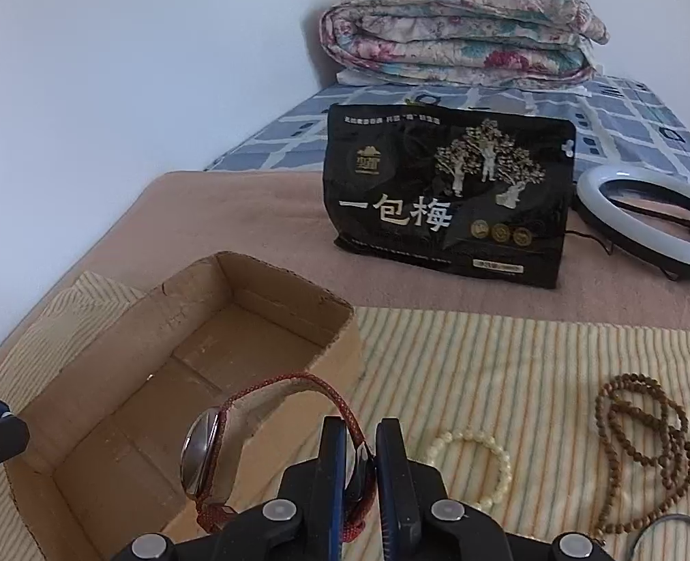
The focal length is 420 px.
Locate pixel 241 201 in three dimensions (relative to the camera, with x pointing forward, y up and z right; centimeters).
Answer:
(57.2, 11.2, -14.5)

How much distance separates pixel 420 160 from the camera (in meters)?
0.370

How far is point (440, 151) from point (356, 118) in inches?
3.41

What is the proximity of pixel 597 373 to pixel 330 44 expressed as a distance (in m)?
1.050

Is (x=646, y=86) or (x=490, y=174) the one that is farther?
(x=646, y=86)

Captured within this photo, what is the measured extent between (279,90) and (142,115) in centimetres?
43.8

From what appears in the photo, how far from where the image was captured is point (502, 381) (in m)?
0.283

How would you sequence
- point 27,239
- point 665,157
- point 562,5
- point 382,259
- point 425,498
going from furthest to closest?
point 562,5 > point 665,157 > point 27,239 > point 382,259 > point 425,498

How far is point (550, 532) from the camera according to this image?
0.630ft

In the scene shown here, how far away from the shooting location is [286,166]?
677 millimetres

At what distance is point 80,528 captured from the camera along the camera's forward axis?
0.731 feet

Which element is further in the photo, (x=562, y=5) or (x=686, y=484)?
(x=562, y=5)

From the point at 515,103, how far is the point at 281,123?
1.774 ft

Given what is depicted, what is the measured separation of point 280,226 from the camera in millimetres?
509

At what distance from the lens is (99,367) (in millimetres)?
298

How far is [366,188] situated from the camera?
397 millimetres

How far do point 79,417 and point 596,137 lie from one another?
88.8cm

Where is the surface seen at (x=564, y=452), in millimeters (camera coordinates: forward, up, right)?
(230, -110, 144)

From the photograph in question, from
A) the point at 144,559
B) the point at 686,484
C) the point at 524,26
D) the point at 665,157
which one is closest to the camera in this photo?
the point at 144,559

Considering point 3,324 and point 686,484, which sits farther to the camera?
point 3,324

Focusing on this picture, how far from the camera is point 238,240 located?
0.497m

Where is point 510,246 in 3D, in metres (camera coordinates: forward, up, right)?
(0.346, 0.032, 0.144)

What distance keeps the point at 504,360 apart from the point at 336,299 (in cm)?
13.6
